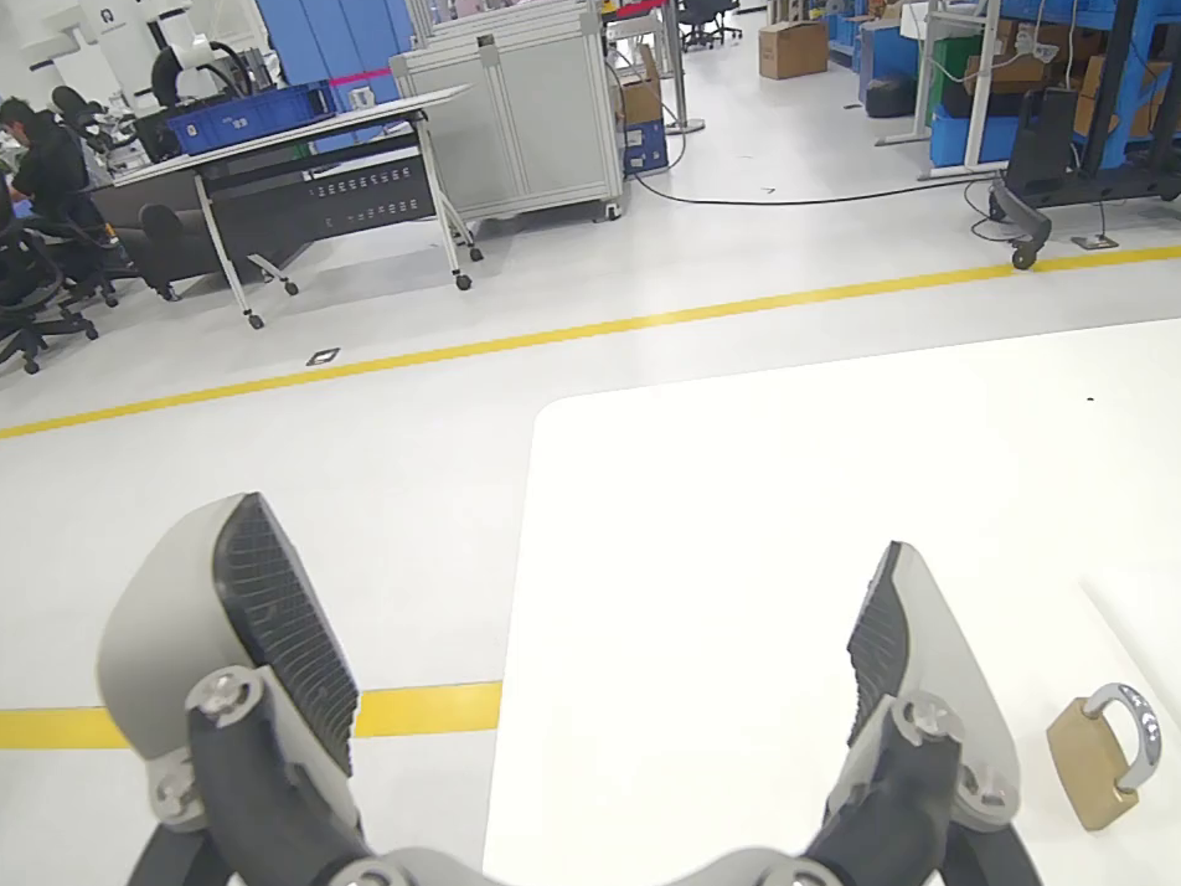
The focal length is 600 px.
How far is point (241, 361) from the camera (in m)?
2.60
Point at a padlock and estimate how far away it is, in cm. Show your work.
Pixel: (1099, 765)
Opposite edges: (1084, 697), (1135, 805)
Apparent size = sqrt((1135 - 1084)^2 + (805 - 697)^2) = 119 px
Actual size ≈ 4.2 cm
Depth = focal length * actual size / apparent size = 600 * 4.2 / 119 = 21.2 cm
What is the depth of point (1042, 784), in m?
0.25
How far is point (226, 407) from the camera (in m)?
2.30
